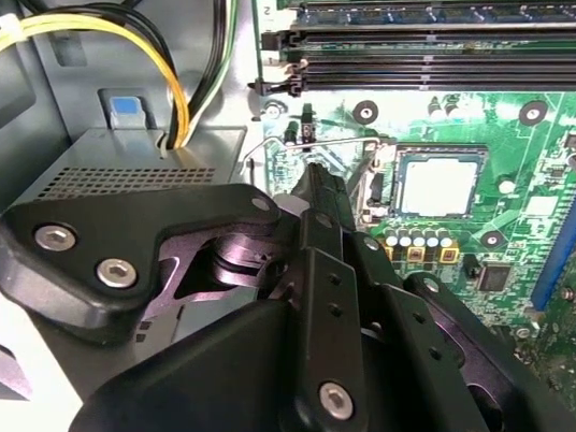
Prompt: Please tell me the depth of the surface at x=555, y=42 as seen from the camera. Round it.
Response: 17 cm.

Prompt: Please tell me the depth of the surface at x=257, y=116 as seen from the camera. Round it.
Response: 22 cm.

Prompt: Please tell me the depth of the surface at x=181, y=291 as seen from the camera. Round it.
Response: 10 cm.

Prompt: Please tell me the depth of the surface at x=231, y=135 as seen from the camera. Round it.
Response: 22 cm.

Prompt: Please tell me the depth of the surface at x=264, y=105 as seen from the camera. Round it.
Response: 20 cm.

Prompt: Please tell me the depth of the surface at x=459, y=207 as seen from the camera. Round it.
Response: 22 cm.

